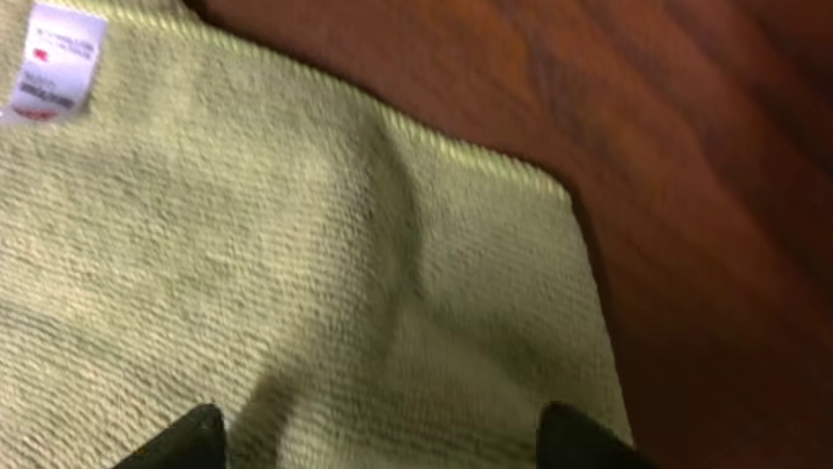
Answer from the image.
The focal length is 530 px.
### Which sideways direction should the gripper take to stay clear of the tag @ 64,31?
right

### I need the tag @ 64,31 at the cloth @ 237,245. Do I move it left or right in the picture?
right

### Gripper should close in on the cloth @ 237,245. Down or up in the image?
up

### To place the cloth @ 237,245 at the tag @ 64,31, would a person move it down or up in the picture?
up

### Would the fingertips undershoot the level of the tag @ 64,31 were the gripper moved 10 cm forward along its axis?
No.

